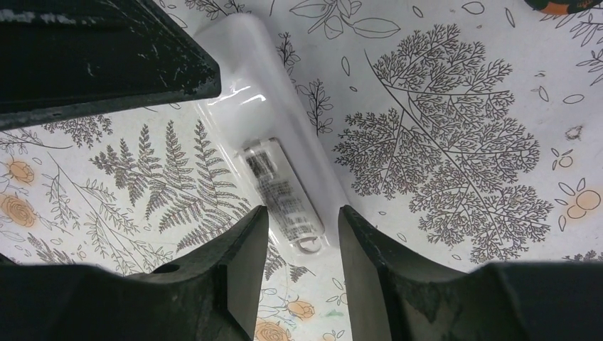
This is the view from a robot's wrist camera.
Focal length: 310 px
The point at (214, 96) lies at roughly 12 centimetres from the camera.
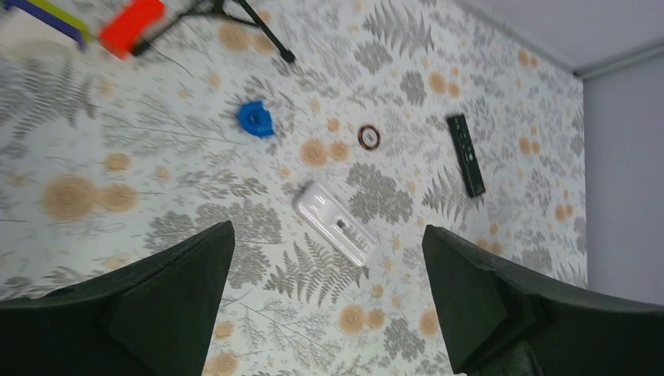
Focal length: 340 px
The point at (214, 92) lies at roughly 41 centimetres from the camera.
